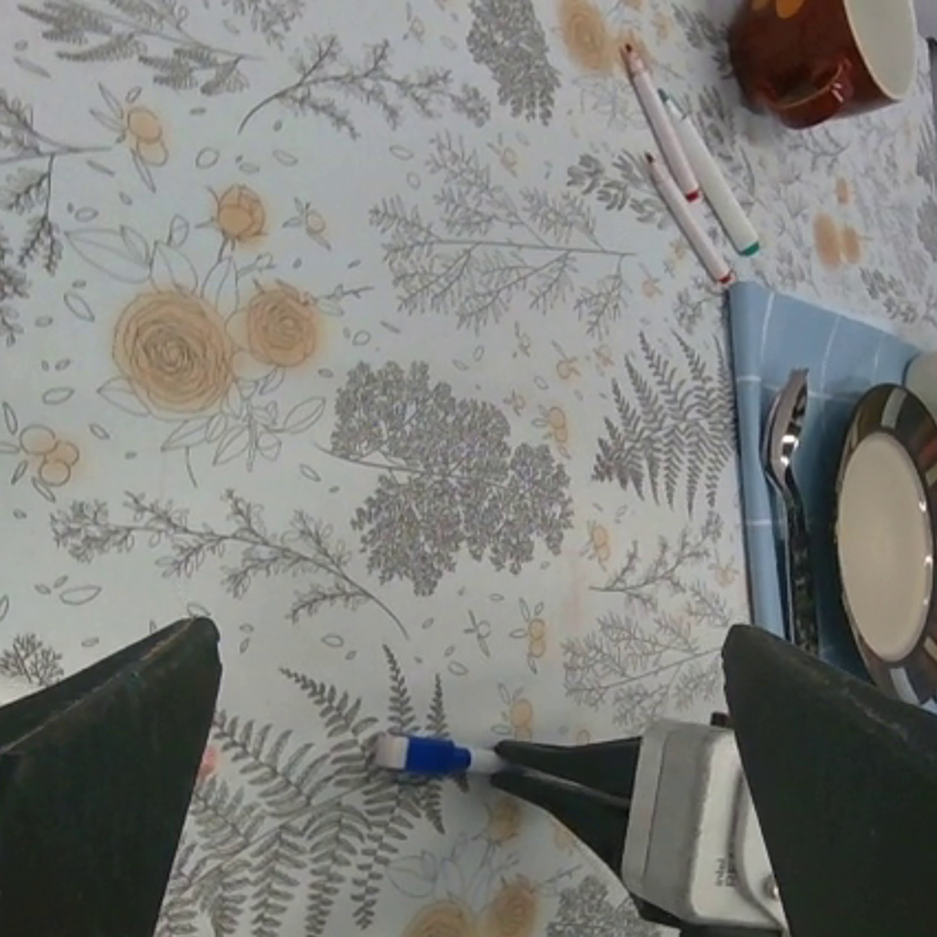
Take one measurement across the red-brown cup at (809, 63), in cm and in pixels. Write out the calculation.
Physical size ≈ 10.8 cm
Edge pixels: (733, 63), (913, 63)
Apparent size = 913 - 733 = 180 px
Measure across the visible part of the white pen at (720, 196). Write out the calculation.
Physical size ≈ 10.7 cm
Edge pixels: (663, 93), (753, 255)
Apparent size = sqrt((753 - 663)^2 + (255 - 93)^2) = 185 px
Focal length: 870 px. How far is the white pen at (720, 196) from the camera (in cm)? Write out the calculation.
Depth = focal length * physical size / apparent size = 870 * 10.7 / 185 = 50.3 cm
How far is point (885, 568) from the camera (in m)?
0.605
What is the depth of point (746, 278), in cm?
51.9
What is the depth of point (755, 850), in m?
0.181
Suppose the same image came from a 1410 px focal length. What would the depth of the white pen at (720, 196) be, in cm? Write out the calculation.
Depth = focal length * physical size / apparent size = 1410 * 10.7 / 185 = 81.6 cm
